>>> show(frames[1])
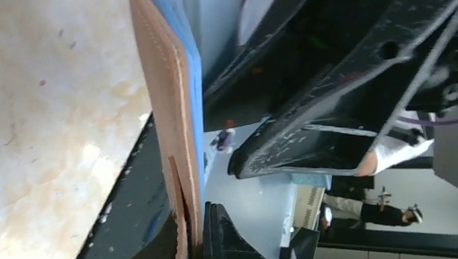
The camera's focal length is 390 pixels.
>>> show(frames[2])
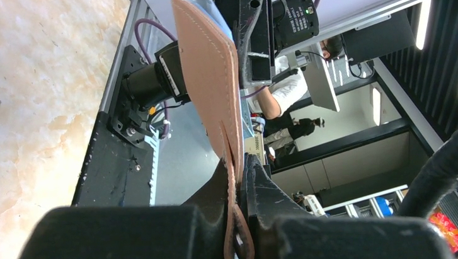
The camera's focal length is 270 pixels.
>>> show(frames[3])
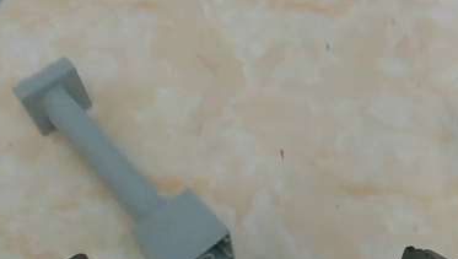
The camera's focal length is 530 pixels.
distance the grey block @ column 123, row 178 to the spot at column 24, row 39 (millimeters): 148
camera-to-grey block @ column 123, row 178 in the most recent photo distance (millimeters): 242
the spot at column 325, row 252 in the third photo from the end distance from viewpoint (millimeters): 4162
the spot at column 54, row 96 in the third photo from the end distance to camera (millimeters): 243
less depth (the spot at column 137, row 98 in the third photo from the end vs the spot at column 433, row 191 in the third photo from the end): spot at column 137, row 98 in the third photo from the end
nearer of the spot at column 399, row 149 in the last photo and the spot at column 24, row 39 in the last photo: spot at column 399, row 149 in the last photo
